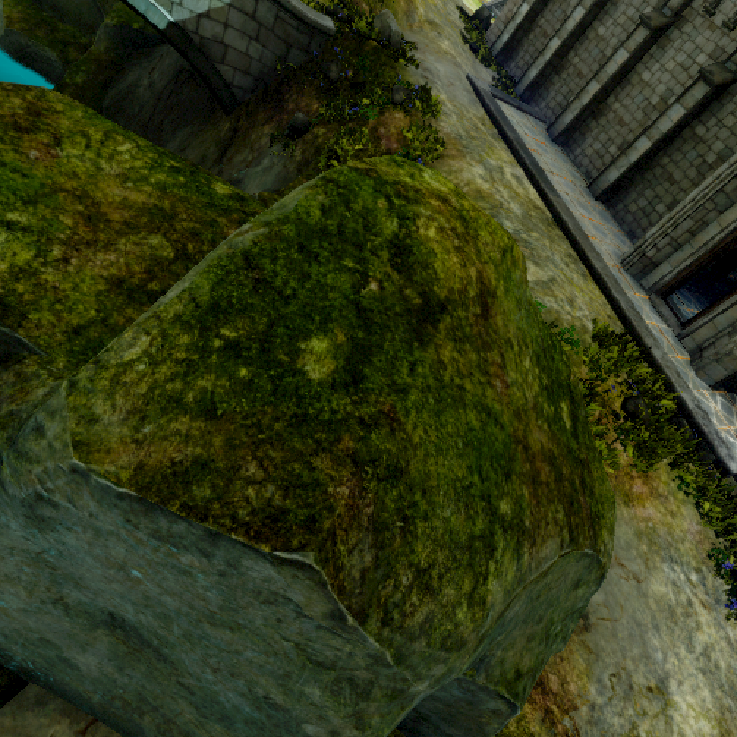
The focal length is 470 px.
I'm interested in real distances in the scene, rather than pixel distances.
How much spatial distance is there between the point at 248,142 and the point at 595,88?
1252cm

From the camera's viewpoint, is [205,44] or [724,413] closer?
[724,413]

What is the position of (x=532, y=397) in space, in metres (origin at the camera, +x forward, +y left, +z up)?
(3.69, -1.32, -0.24)

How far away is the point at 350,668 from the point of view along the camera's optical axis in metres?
2.46

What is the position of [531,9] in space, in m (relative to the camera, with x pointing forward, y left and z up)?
(20.20, -6.88, 14.99)

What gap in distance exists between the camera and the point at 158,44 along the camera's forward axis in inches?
712

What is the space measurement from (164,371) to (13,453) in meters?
0.88

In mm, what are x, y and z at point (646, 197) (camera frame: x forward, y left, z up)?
(15667, -9370, 5705)

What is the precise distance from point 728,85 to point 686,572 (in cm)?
1448

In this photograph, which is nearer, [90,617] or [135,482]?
[135,482]

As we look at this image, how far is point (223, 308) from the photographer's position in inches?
105

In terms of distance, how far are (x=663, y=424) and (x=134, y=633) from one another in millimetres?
9670

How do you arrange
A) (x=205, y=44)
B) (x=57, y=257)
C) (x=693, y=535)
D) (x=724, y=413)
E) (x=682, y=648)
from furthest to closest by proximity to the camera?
(x=205, y=44), (x=724, y=413), (x=693, y=535), (x=682, y=648), (x=57, y=257)

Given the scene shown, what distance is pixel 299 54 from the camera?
1432cm

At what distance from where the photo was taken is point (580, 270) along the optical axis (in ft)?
40.8

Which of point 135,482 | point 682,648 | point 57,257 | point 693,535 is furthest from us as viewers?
point 693,535

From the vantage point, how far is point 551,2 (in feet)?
65.7

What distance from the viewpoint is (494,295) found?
3.49 meters

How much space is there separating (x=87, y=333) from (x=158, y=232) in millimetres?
1191

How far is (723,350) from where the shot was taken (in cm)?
1141

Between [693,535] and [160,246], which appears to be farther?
[693,535]

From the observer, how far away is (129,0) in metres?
12.5

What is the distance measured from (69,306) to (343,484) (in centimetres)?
248
